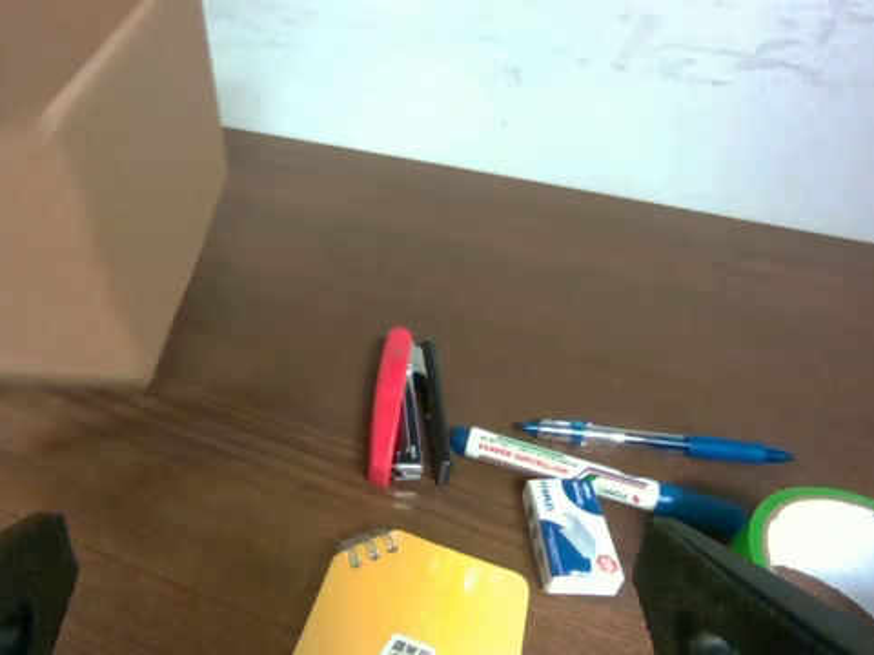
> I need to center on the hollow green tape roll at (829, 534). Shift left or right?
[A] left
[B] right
[B]
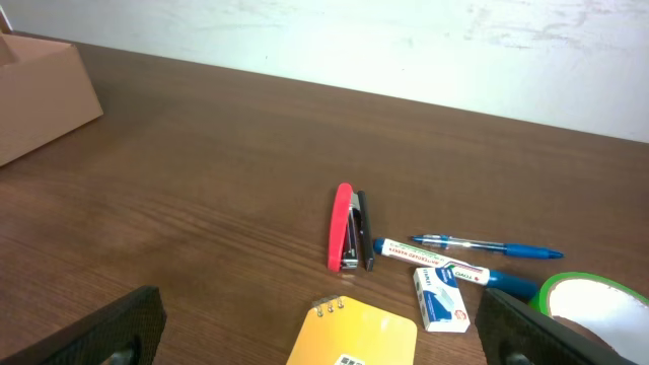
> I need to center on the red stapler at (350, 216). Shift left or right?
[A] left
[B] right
[B]
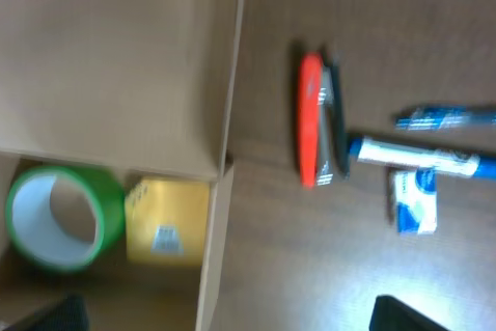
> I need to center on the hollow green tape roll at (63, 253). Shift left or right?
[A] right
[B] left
[B]
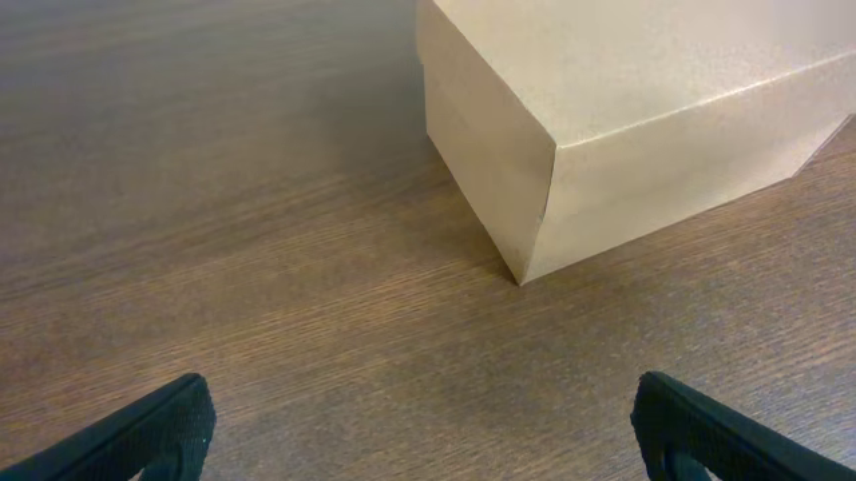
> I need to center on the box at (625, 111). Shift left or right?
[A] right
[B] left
[A]
